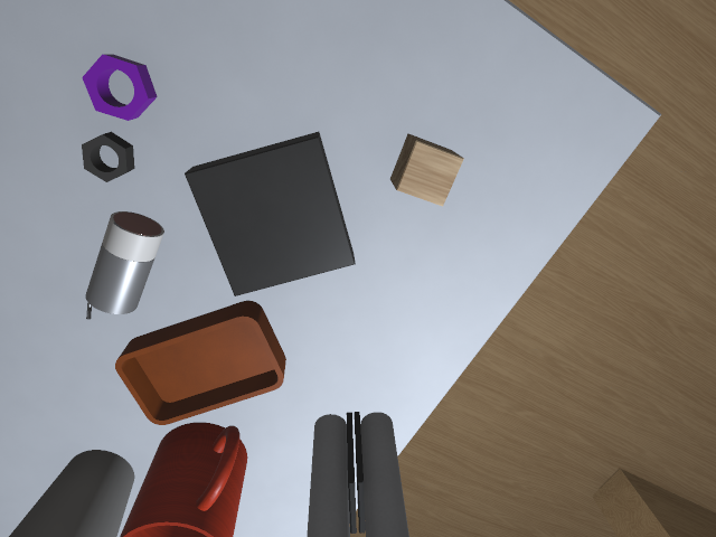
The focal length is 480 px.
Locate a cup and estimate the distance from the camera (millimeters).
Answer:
(82, 499), 352 millimeters

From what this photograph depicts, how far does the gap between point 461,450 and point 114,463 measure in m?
1.205

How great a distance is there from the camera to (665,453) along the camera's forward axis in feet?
4.864

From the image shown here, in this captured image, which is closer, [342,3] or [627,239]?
[342,3]

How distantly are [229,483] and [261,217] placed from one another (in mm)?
205

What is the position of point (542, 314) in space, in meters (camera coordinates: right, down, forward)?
(0.481, 0.121, 1.256)

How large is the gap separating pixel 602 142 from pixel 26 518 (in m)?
0.477

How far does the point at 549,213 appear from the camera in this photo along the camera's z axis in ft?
1.131

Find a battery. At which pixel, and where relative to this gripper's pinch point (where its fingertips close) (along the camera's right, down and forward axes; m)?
(123, 262), offset (-0.147, -0.061, 0.140)

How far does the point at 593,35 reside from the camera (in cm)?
99.8

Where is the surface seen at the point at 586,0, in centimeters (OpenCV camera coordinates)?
(46.2, -54.1, 97.2)

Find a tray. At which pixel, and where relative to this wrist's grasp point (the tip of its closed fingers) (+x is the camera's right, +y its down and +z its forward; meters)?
(203, 364), offset (-0.118, 0.017, 0.207)

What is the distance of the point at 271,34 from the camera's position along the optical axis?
288 millimetres

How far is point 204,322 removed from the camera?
1.128ft

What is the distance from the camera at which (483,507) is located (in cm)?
152.1

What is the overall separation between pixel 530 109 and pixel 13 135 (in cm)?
32.9

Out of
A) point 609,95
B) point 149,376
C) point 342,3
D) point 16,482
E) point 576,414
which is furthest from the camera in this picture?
point 576,414

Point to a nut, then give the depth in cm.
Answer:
(95, 159), 30.2 cm

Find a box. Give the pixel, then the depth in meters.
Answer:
[273, 214], 0.308 meters

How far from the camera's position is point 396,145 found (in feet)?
1.046

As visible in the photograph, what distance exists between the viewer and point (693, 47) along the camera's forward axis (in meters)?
1.021

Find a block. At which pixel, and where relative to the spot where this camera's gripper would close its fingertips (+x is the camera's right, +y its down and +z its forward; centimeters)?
(425, 170), offset (4.3, -11.7, 13.0)

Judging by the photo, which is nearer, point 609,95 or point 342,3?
point 342,3
